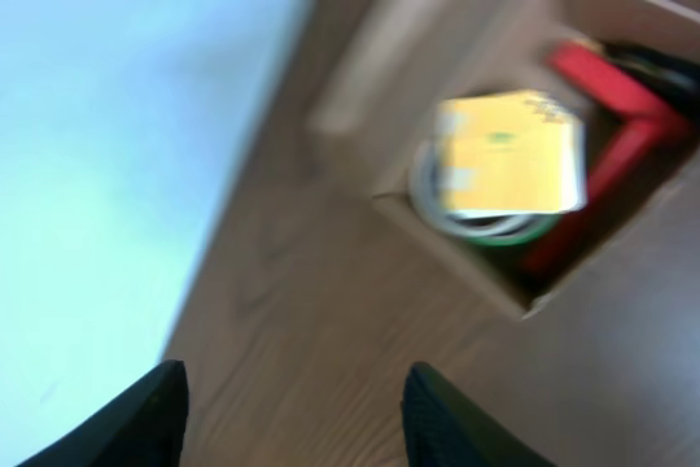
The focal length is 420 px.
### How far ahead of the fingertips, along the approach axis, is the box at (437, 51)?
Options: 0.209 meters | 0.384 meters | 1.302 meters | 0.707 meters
0.384 meters

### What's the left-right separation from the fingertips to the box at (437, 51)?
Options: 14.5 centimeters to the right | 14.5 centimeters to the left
14.5 centimeters to the right

